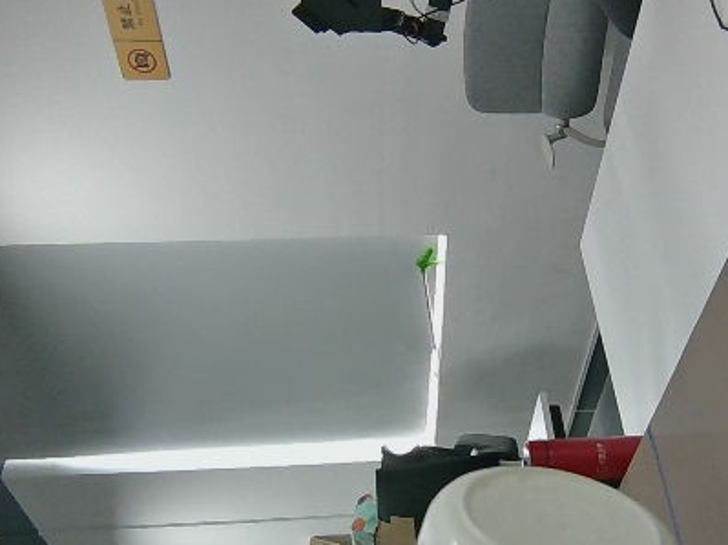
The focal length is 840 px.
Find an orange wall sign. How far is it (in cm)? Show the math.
Location: (139, 22)
Endpoints: (107, 24), (155, 14)
Size in the image = sqrt((155 - 107)^2 + (24 - 14)^2) = 49 px
True size: about 15.4 cm
Depth = focal length * true size / size in the image = 840 * 15.4 / 49 = 264.0 cm
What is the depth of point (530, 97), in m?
2.664
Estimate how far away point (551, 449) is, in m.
1.291
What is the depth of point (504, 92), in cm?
263.6
